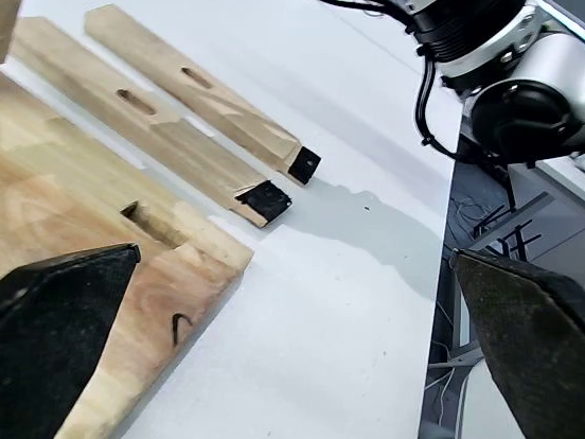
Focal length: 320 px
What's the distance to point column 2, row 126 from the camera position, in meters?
0.181 meters
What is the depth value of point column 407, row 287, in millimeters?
277 millimeters
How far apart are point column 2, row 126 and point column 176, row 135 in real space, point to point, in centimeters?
10.1 centimeters
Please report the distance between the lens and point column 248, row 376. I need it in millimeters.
180 millimeters
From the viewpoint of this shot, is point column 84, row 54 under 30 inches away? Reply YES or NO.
YES
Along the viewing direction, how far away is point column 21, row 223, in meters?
0.155 meters
